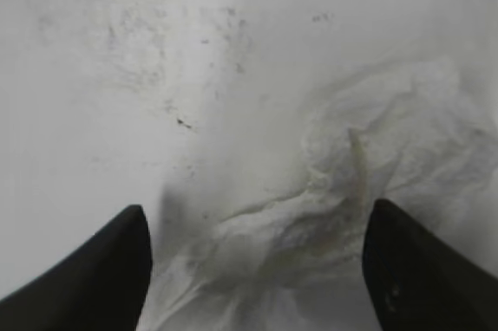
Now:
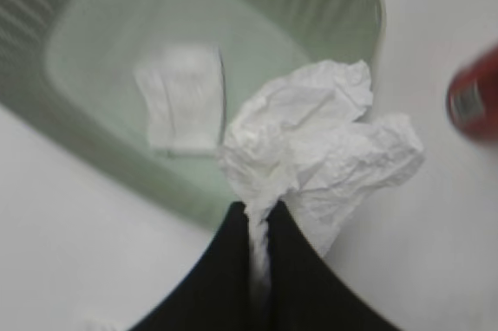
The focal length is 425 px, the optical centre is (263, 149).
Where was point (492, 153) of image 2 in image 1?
out of view
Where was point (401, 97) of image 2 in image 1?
out of view
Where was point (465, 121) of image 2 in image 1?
out of view
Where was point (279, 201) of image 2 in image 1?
moved
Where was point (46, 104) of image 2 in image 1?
out of view
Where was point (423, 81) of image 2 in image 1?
out of view
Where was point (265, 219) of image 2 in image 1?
on the gripper
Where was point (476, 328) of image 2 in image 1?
[490, 47]
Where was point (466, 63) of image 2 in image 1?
out of view
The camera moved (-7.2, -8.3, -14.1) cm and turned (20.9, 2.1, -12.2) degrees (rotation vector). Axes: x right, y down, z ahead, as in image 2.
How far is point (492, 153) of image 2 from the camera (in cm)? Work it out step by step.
In image 1: out of view, so can't triangulate
Estimated depth ≈ 28.7 cm
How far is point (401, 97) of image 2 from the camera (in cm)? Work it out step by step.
In image 1: out of view, so can't triangulate
Estimated depth ≈ 28.7 cm
